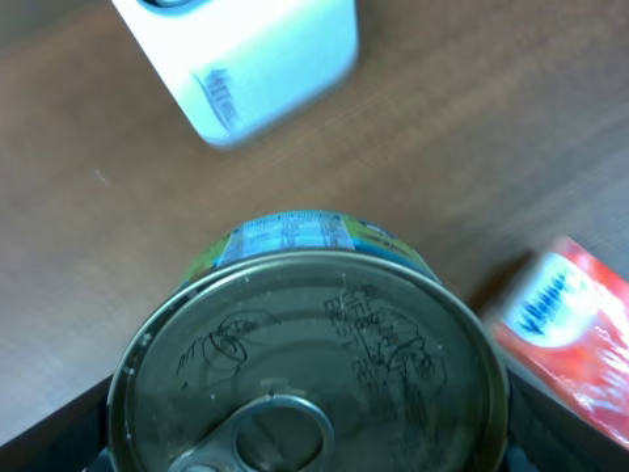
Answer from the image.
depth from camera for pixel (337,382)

76 mm.

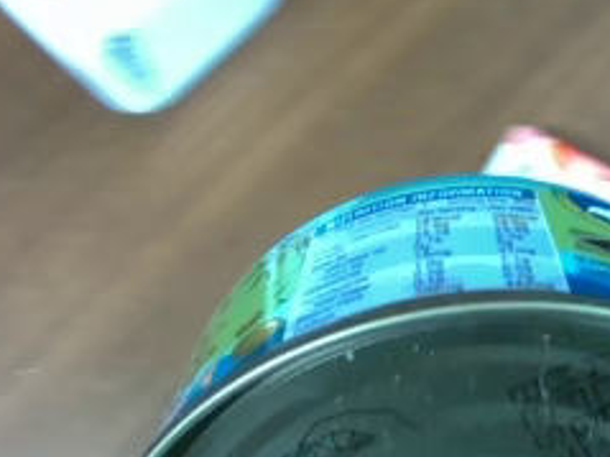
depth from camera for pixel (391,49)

357 mm.

